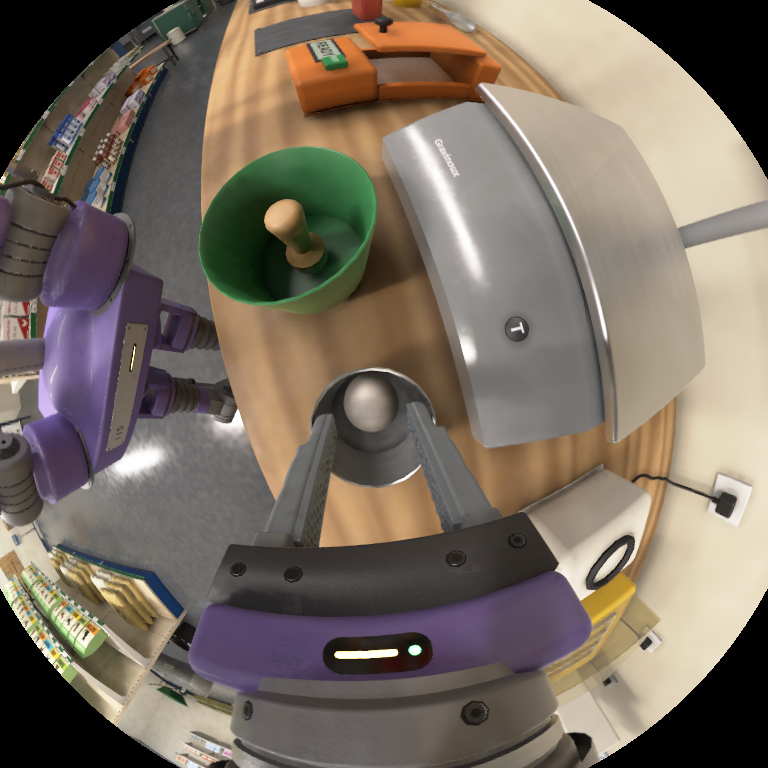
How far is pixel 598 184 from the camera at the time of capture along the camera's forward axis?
0.115 metres

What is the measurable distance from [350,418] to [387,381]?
1.53 inches

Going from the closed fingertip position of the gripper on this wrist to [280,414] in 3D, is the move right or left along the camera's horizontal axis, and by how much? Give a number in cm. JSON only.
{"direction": "left", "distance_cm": 8.8}

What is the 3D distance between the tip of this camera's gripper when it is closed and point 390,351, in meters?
0.081

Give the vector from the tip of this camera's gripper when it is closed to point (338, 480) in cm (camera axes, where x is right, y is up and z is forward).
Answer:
(-3.6, -6.9, 7.1)

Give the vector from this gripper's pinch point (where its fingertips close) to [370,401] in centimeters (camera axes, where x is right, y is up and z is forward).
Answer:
(-0.1, 1.2, 0.9)

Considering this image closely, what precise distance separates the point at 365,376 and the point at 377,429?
0.141ft

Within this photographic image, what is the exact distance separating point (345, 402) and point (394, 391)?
37mm

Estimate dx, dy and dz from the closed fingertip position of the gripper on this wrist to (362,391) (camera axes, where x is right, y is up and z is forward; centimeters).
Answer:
(-0.6, 1.8, 0.8)

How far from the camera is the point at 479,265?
0.168 metres

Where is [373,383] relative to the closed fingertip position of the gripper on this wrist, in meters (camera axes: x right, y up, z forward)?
(0.001, 0.024, 0.010)

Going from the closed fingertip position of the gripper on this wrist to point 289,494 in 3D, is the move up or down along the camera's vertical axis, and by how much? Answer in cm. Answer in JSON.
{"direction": "down", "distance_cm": 1.9}

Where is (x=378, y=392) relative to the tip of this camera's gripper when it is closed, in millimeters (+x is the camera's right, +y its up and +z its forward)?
(4, 18, 10)

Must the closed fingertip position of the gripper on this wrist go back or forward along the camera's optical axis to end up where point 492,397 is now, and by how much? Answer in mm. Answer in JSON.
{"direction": "forward", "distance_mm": 20}

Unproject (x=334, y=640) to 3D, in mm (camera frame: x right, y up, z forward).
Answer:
(-9, -46, 30)

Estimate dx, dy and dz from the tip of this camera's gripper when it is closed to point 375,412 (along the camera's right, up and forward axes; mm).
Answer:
(2, 4, 13)

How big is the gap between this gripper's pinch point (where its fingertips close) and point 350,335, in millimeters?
90

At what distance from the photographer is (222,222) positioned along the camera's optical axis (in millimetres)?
141

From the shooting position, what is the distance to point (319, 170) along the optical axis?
14.5 centimetres

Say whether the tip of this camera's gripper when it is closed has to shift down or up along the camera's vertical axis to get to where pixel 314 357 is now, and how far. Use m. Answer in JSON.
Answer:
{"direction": "up", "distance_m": 0.047}
